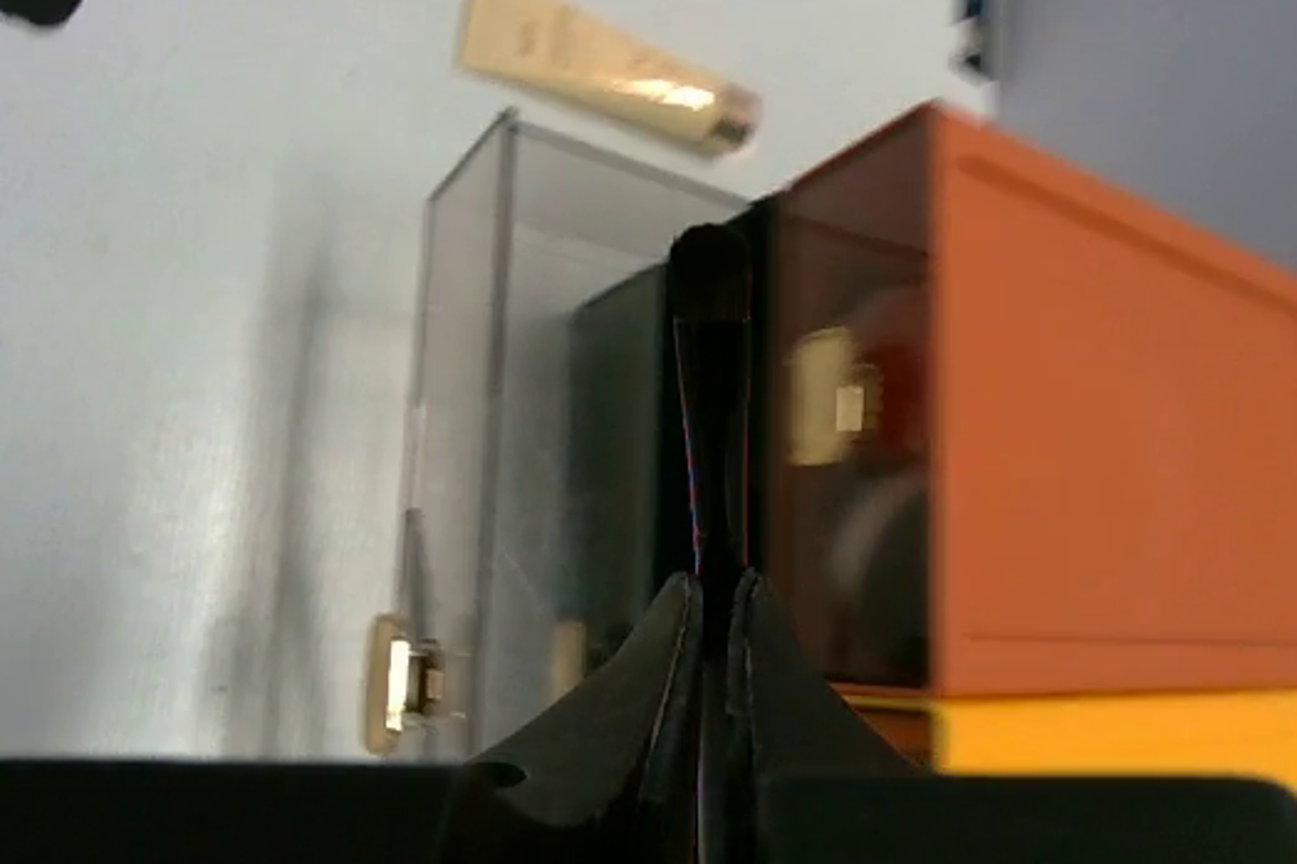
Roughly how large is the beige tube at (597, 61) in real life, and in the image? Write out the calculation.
Real size ≈ 14.8 cm
Edges: (465, 12), (755, 121)
Apparent size = √((755 − 465)² + (121 − 12)²) = 310 px
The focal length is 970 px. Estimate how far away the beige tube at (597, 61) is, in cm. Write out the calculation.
Depth = focal length × real size ÷ apparent size = 970 × 14.8 ÷ 310 = 46.3 cm
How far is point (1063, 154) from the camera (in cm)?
61.6
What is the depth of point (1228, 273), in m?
0.354
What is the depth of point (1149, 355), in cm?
31.7
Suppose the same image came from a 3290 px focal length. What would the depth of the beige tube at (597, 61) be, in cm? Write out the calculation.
Depth = focal length × real size ÷ apparent size = 3290 × 14.8 ÷ 310 = 157.1 cm
